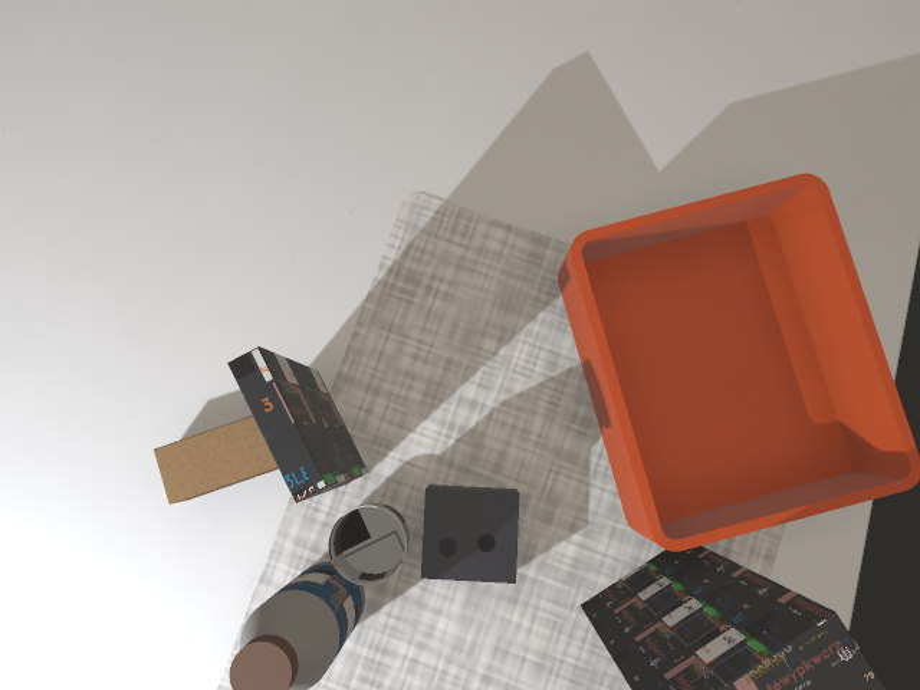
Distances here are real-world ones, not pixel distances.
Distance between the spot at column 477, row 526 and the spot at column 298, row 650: 14.6 cm
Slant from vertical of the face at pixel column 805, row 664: 90°
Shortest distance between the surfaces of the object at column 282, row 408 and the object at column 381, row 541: 1.7 cm
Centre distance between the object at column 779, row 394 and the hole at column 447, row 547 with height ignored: 21.7 cm
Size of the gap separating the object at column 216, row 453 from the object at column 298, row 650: 7.1 cm
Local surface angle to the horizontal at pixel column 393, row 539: 0°
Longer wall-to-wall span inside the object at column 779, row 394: 18.9 cm
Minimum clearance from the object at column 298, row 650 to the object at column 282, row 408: 5.3 cm
